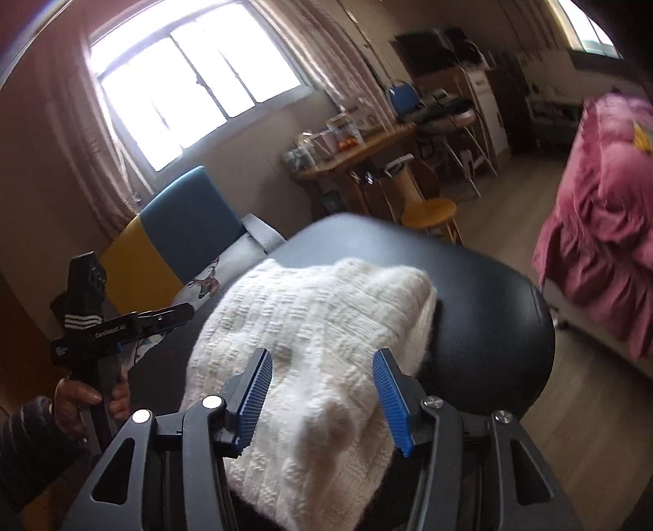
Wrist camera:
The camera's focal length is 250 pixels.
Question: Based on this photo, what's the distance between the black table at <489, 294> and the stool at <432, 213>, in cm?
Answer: 83.0

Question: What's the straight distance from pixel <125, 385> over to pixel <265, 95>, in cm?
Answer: 158.6

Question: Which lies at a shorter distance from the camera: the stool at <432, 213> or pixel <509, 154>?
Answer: stool at <432, 213>

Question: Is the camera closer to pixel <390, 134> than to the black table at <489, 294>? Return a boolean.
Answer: False

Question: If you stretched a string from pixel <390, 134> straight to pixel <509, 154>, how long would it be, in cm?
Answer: 129.6

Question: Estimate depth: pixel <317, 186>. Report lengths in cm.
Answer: 136.2

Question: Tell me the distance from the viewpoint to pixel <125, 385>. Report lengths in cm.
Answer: 19.9

